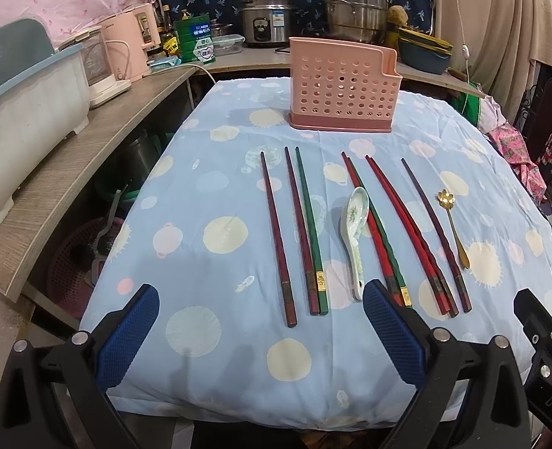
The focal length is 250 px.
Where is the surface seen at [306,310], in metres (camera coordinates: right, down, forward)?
(0.026, 0.072, 0.200)

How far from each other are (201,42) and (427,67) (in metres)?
0.83

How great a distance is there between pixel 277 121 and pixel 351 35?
70.5 cm

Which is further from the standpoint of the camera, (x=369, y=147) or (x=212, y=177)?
(x=369, y=147)

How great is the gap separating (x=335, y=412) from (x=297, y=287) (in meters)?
0.11

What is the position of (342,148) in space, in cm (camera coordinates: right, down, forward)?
(9.9, -11.1, 35.0)

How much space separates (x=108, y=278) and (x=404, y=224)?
0.33 metres

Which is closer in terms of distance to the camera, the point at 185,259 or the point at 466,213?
the point at 185,259

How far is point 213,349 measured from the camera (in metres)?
0.18

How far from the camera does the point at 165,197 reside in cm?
28.9

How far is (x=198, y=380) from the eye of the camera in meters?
0.16

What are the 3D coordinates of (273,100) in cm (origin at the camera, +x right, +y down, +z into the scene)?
(-0.3, -24.9, 46.3)

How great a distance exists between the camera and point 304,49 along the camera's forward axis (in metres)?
0.29

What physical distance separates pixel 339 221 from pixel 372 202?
0.05 meters

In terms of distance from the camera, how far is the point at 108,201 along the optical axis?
1.844 ft

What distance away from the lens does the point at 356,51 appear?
28.3 cm

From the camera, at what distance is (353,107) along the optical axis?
0.35m

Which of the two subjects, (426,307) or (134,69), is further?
(134,69)

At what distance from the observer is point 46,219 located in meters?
0.20

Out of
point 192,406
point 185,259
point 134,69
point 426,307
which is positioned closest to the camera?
point 192,406

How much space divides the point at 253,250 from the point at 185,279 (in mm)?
70

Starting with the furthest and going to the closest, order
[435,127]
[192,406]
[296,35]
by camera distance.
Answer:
[296,35]
[435,127]
[192,406]

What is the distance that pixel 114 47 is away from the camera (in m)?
0.47
